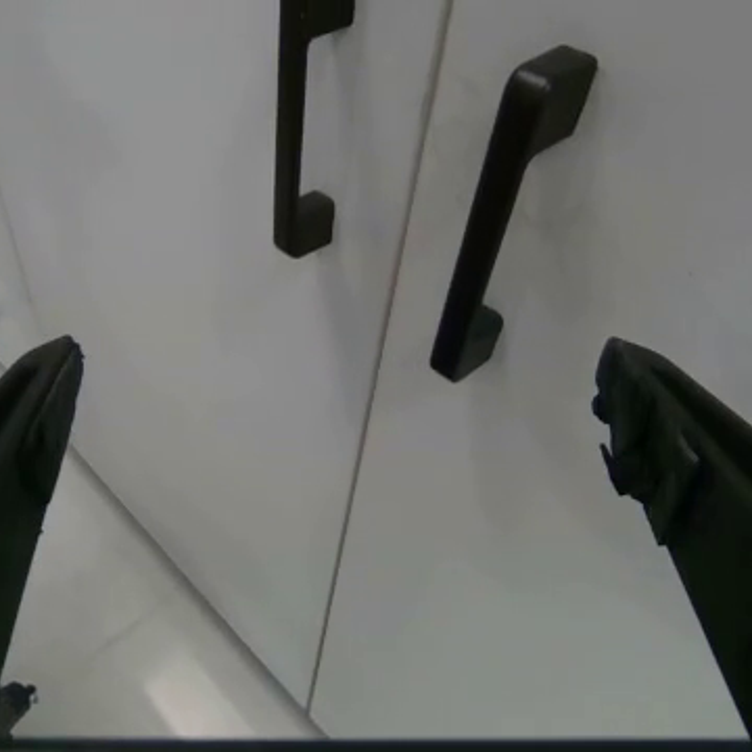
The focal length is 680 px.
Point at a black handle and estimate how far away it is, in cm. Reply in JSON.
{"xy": [548, 82], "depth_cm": 14.7}
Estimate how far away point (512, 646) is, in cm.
30.8
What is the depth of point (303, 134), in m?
0.24
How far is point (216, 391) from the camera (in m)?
0.44
